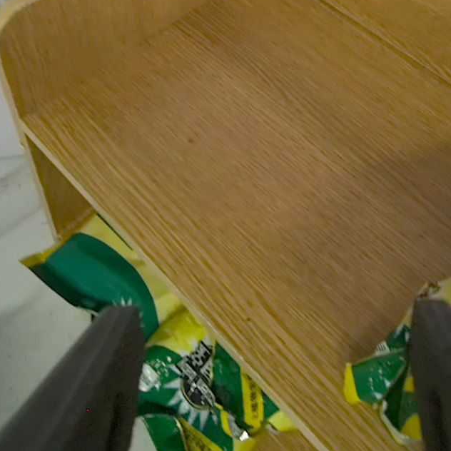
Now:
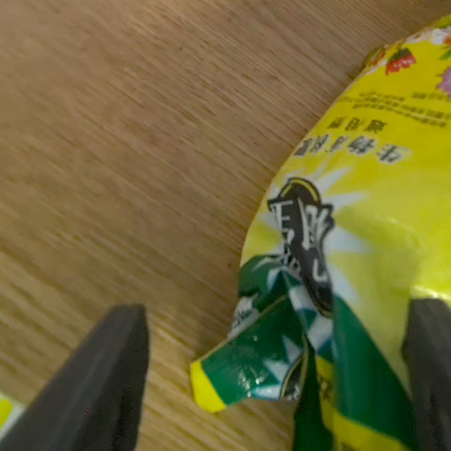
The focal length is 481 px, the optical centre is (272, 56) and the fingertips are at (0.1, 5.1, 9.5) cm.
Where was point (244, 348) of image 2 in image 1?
[377, 366]
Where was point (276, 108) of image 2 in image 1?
[422, 256]
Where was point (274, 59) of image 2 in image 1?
[421, 224]
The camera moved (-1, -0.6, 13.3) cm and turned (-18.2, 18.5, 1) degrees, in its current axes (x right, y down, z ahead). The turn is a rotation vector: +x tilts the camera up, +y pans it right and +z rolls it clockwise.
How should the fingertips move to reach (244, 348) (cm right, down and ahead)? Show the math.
Match in image 1: (377, 366)
Lens distortion: small, but non-square pixels can throw off triangulation
Depth by eye ≈ 11.8 cm
Right of the camera ≈ -0.7 cm
Down from the camera ≈ 6.7 cm
From the fingertips = (right, down, depth) - fingertips = (-0.7, 6.7, 11.8) - (0.1, 5.1, 9.5) = (-0.8, 1.6, 2.3) cm
Between the fingers? no
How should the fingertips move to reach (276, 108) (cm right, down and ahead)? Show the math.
Match in image 1: (422, 256)
Lens distortion: small, but non-square pixels can throw off triangulation
Depth by eye ≈ 18.6 cm
Right of the camera ≈ 0.2 cm
Down from the camera ≈ 1.8 cm
From the fingertips = (right, down, depth) - fingertips = (0.2, 1.8, 18.6) - (0.1, 5.1, 9.5) = (0.1, -3.3, 9.1) cm
Between the fingers? no
